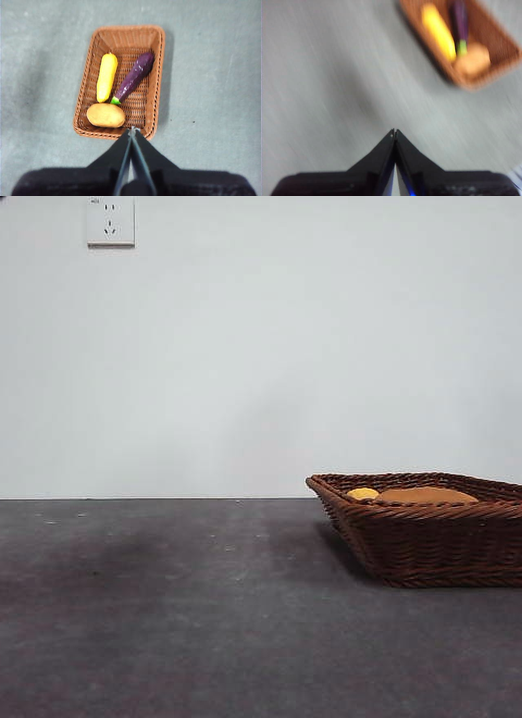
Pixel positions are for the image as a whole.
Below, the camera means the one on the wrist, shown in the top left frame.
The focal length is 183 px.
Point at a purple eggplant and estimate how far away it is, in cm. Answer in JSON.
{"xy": [135, 77], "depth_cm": 44.8}
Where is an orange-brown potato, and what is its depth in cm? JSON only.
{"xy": [105, 114], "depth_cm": 40.7}
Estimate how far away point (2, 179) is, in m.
0.48
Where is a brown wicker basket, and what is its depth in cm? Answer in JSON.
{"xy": [151, 98], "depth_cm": 42.7}
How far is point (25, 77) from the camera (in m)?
0.57
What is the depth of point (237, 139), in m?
0.41
